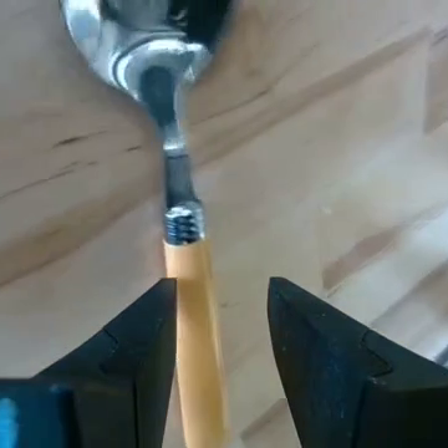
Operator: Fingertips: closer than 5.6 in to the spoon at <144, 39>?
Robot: yes
